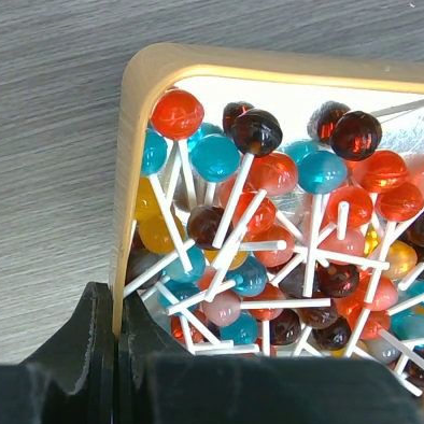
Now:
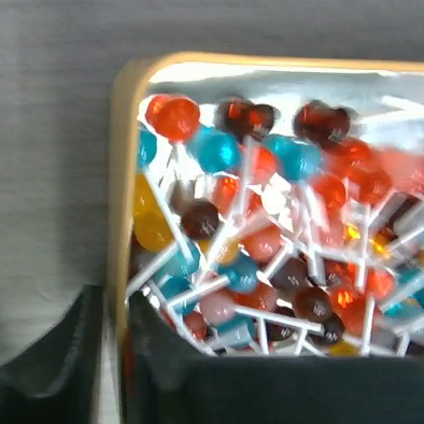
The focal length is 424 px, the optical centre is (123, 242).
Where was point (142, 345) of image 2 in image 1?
on the gripper
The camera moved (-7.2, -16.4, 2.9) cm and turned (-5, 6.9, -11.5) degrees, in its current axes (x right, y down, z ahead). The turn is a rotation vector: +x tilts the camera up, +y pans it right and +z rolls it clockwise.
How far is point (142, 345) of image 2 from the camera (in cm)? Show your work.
Match in image 1: it moves with the camera, so can't triangulate
Depth: about 9.4 cm
